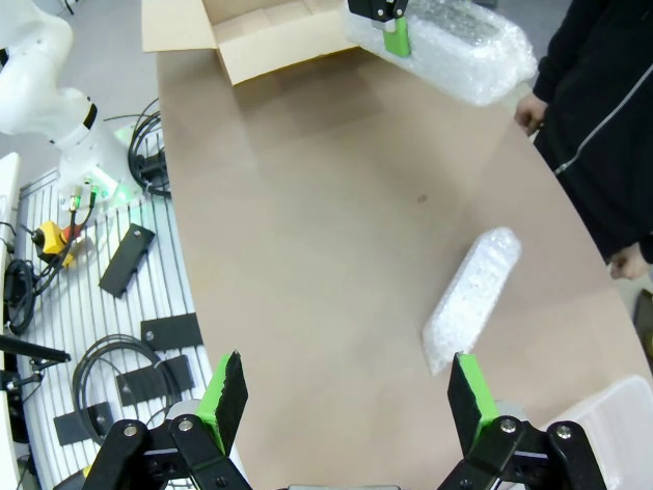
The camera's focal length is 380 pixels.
* **sensor-to-spot at (163,71) distance (millimetres):** 702
* **distance camera to the spot at (211,266) (millimetres):** 516
* **the spot at (549,270) depth from viewpoint (millimetres):** 481
* **the spot at (168,374) distance from the spot at (10,301) (millimetres):** 443
